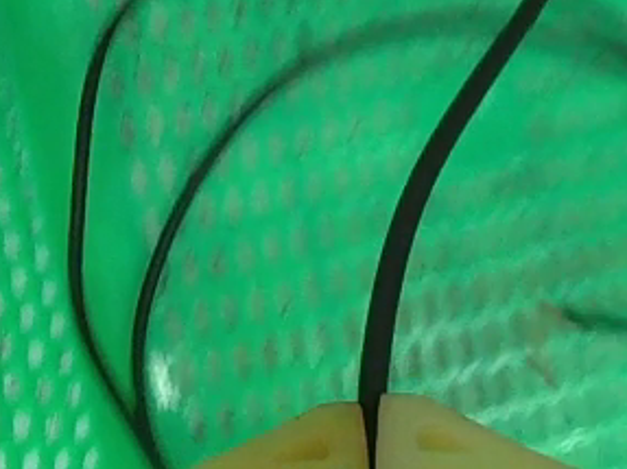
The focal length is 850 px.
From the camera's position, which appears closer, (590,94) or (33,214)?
(33,214)

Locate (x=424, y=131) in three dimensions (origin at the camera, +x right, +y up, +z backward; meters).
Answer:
(0.028, 0.026, -0.210)

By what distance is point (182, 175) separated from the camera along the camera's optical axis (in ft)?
0.665

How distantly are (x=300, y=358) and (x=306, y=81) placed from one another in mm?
66

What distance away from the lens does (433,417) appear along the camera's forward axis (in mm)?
87

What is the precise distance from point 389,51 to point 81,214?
8.3cm

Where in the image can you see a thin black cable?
(466, 101)

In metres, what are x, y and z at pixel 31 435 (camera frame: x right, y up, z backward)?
(-0.051, -0.036, -0.163)

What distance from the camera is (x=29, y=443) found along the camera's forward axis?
0.529 ft

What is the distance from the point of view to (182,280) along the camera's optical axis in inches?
7.97

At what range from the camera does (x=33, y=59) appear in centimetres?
18.8

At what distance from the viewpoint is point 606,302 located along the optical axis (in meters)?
0.215

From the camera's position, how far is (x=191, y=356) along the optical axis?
20.3 cm

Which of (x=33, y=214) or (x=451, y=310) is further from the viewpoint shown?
(x=451, y=310)

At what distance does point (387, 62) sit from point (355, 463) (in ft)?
0.476

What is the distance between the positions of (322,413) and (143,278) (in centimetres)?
11.8

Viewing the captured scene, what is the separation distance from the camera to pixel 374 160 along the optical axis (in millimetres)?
209
